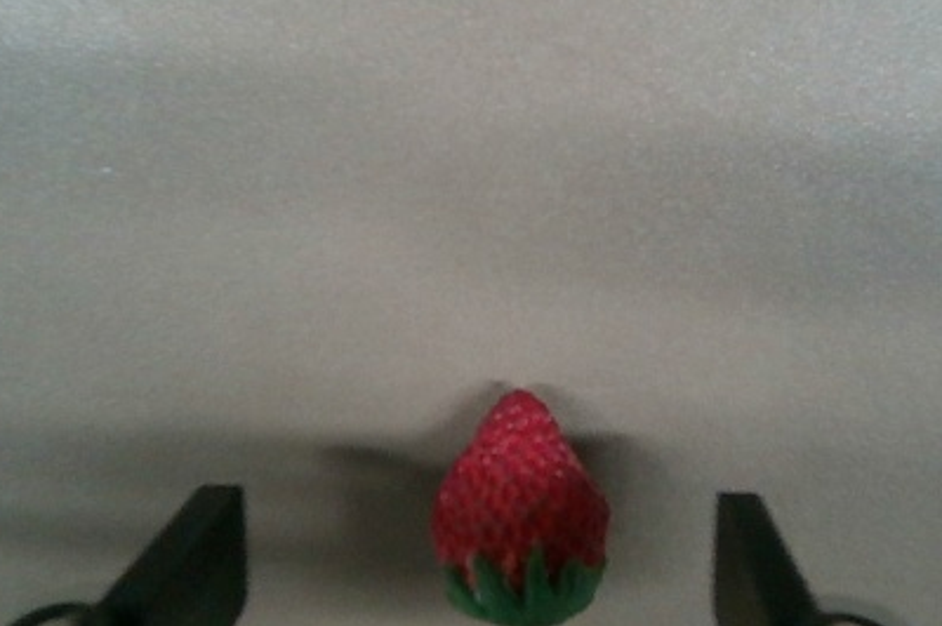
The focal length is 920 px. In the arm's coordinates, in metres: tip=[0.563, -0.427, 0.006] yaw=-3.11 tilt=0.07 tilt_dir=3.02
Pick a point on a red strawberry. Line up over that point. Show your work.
Red strawberry: at (521, 514)
Going straight down, the gripper lands at: (479, 552)
Error right in the picture ≈ 0.007 m
Error up in the picture ≈ 0.014 m
Picture right, in the arm's axes = (cos(yaw), sin(yaw)) = (cos(-3.11), sin(-3.11)) = (-1.000, -0.032)
Picture up, in the arm's axes = (-sin(yaw), cos(yaw)) = (0.032, -1.000)
Move = error right × picture right + error up × picture up = 0.007 × (-1.000, -0.032) + 0.014 × (0.032, -1.000) = (-0.007, -0.014) m
Goal = tip + move = (0.563, -0.427) + (-0.007, -0.014) = (0.556, -0.441) m
Length of the move = √((-0.007)² + (-0.014)²) = 0.016 m
Already lined up (within 0.02 m)? 0.016 < 0.02, so yes
